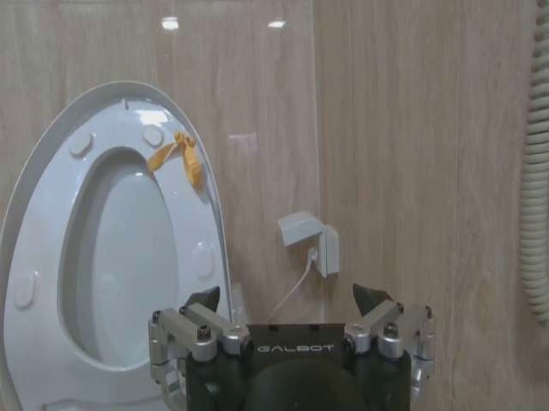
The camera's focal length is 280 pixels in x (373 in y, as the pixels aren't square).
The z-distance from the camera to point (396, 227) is 46.7 cm.
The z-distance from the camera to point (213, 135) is 80.8 cm.
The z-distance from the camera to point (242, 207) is 82.6 cm.
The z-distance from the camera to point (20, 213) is 51.4 cm.
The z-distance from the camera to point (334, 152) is 69.8 cm.
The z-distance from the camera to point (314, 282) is 82.6 cm.
